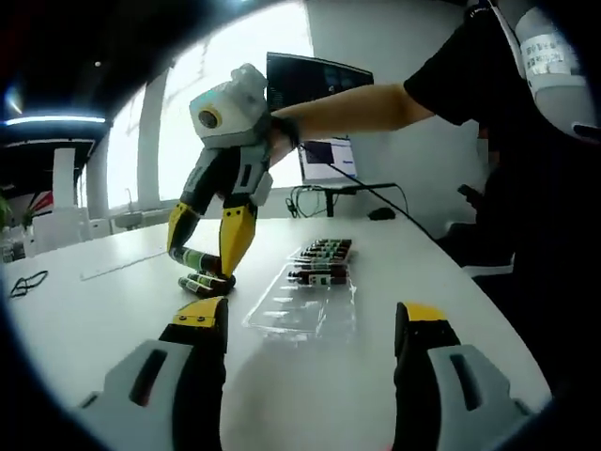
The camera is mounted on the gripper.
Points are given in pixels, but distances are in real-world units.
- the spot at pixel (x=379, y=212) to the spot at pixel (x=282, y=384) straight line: 25.5 in.
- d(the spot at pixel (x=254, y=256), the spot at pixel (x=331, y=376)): 10.7 in.
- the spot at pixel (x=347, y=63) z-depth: 37.8 in.
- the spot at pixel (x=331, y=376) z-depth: 3.8 in.
